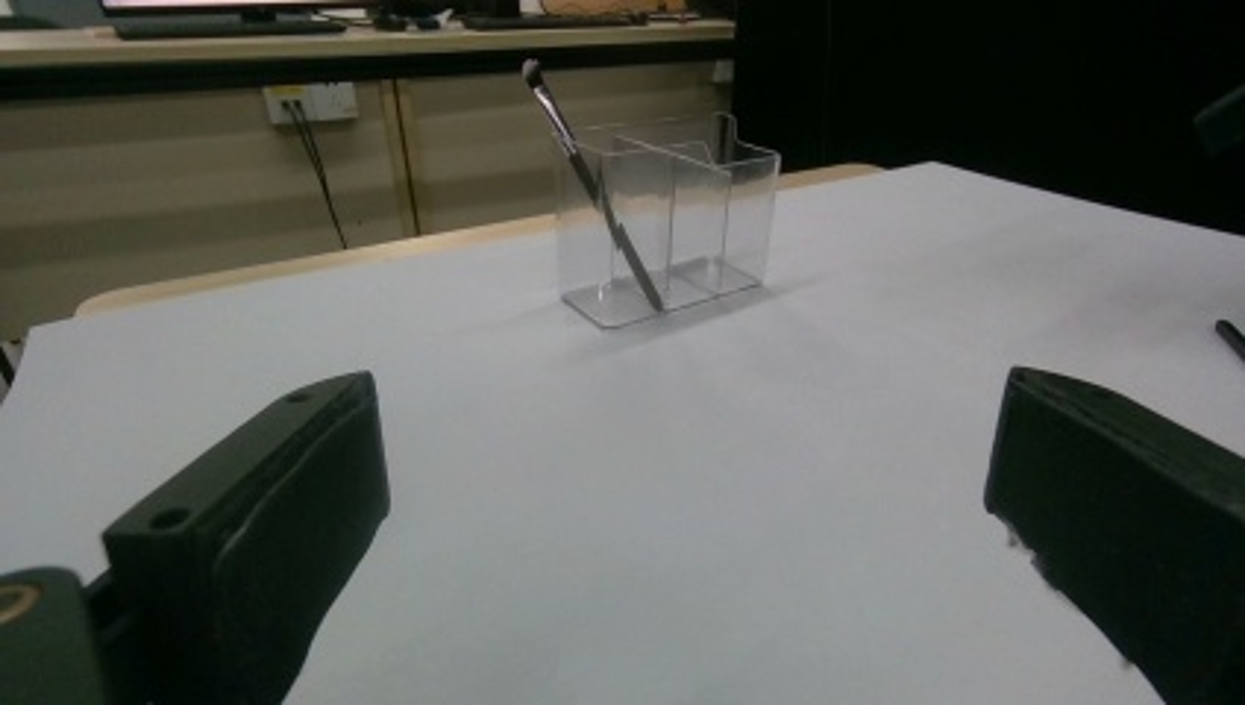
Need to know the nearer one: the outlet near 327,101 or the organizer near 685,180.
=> The organizer
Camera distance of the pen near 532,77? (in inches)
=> Approx. 13.4 in
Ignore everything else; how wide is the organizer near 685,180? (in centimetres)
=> Approx. 13.0 cm
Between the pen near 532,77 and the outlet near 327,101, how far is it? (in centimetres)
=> Approx. 116.0 cm
